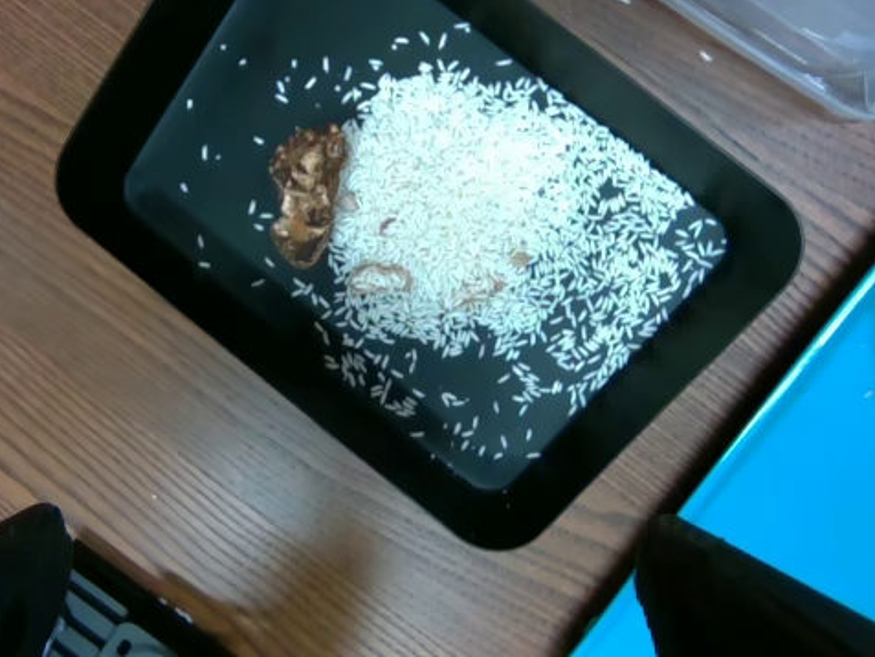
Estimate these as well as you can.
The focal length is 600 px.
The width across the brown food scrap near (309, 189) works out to 2.6 centimetres.
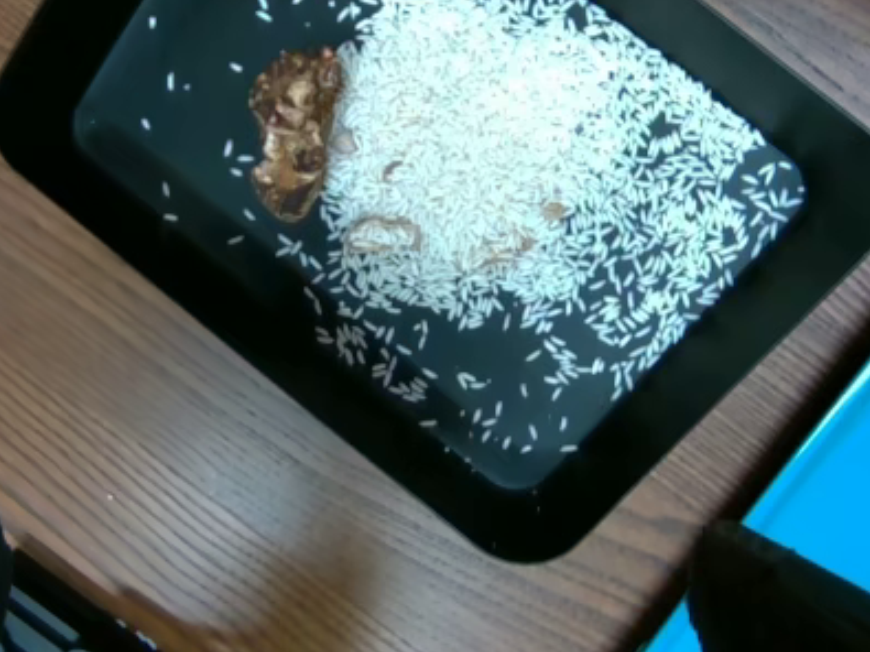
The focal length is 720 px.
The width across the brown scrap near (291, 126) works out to 2.6 centimetres.
